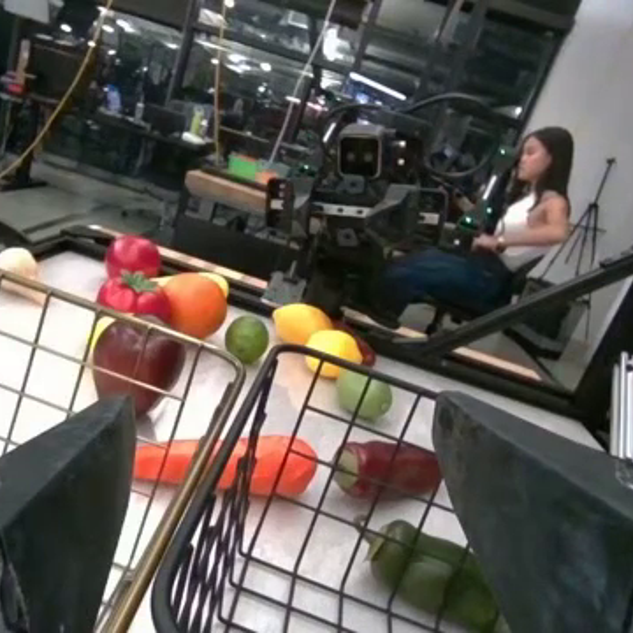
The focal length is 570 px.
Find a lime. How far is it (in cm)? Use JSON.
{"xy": [248, 336], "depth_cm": 59.3}
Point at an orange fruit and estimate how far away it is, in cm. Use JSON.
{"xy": [194, 292], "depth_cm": 59.0}
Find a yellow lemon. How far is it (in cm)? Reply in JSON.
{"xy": [334, 336], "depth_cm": 62.2}
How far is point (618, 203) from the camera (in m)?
3.680
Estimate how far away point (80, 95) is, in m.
4.216
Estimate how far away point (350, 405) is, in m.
0.554
